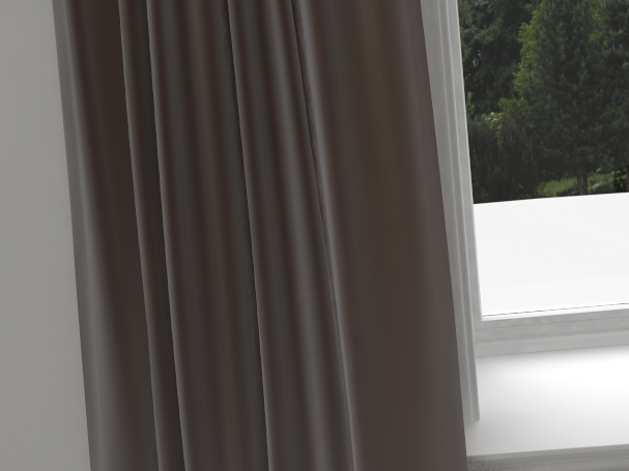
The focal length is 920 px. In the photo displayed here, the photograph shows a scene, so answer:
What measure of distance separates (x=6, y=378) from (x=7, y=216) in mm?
246

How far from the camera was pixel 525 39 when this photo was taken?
162 centimetres

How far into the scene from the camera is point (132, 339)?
124 cm

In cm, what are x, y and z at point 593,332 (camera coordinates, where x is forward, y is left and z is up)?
(170, -50, -17)

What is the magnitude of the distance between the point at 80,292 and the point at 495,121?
796 mm

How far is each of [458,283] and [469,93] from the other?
43cm

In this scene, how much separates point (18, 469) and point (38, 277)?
0.30 metres

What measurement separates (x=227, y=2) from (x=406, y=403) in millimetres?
573

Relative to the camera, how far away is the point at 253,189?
1.17m

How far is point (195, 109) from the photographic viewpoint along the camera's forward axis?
46.2 inches

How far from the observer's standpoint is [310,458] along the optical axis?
127cm

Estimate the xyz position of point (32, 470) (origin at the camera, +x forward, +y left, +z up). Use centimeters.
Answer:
(140, 43, -36)

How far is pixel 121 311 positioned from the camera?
4.02 ft

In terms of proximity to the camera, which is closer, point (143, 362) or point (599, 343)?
point (143, 362)

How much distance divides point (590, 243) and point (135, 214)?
876 mm

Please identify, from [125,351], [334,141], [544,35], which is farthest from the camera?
[544,35]

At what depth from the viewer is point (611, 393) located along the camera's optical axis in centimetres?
147

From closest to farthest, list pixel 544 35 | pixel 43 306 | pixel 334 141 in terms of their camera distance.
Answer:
pixel 334 141, pixel 43 306, pixel 544 35

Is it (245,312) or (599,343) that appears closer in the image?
(245,312)

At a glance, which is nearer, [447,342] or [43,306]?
[447,342]

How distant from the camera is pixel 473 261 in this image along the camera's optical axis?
1679 mm

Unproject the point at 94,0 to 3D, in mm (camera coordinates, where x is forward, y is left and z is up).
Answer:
(1161, 284, 304)

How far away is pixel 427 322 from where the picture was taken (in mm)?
1210
